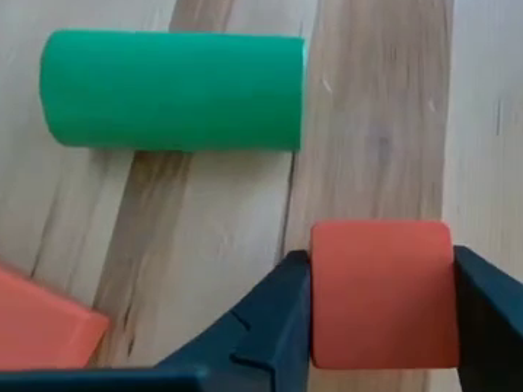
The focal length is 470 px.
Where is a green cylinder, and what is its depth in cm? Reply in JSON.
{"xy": [144, 91], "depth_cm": 11.3}
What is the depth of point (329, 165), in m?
0.136
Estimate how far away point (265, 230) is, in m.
0.129
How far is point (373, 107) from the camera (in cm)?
14.3
